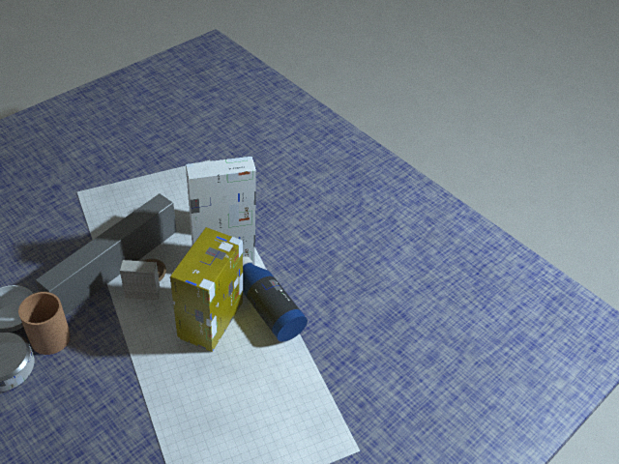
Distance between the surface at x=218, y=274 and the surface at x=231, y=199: 132 mm
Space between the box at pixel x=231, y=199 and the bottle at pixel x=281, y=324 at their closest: 5 mm
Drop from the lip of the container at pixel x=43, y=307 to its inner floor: 76 mm
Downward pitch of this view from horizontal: 47°
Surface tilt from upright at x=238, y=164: 90°
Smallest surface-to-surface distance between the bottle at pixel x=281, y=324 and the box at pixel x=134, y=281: 121 mm
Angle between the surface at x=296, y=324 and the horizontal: 90°
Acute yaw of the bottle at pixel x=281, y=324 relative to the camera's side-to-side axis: 56°
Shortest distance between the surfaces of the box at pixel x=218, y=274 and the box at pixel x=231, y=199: 32 mm
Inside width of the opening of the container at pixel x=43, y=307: 53 mm
